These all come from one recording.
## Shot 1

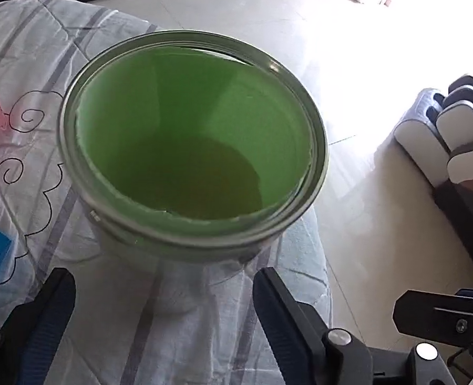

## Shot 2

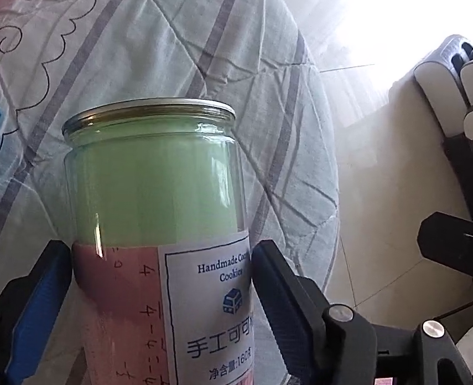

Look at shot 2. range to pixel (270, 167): 0.20 meters
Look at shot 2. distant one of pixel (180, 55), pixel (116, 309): Pixel (180, 55)
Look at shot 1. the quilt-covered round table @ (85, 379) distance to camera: 0.14 meters
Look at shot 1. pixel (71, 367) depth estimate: 0.14 meters
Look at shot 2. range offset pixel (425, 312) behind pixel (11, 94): 1.05 meters
